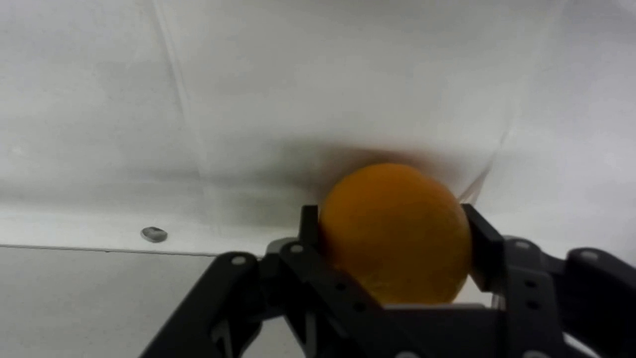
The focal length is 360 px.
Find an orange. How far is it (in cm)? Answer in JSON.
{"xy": [394, 223], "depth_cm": 13.7}
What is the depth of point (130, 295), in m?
0.177
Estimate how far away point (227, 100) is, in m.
0.135
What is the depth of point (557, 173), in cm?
17.0
